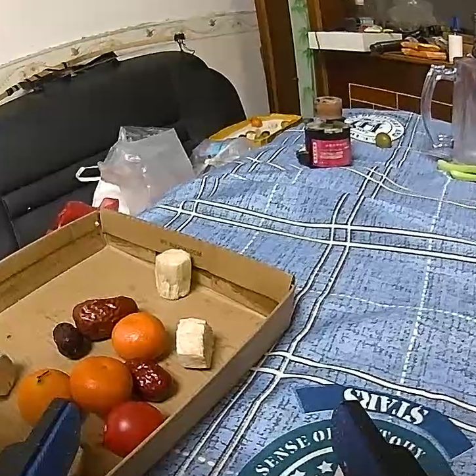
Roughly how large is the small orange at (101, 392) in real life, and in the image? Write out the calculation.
Real size ≈ 3.1 cm
Edges: (101, 356), (101, 415)
Size in the image = 415 − 356 = 59 px
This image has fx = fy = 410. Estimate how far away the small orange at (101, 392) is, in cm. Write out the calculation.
Depth = focal length × real size / size in the image = 410 × 3.1 / 59 = 21.5 cm
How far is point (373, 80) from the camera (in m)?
1.004
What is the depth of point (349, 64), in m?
1.043
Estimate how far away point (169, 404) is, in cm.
22.5
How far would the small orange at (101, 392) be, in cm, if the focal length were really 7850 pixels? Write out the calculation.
Depth = focal length × real size / size in the image = 7850 × 3.1 / 59 = 412.5 cm
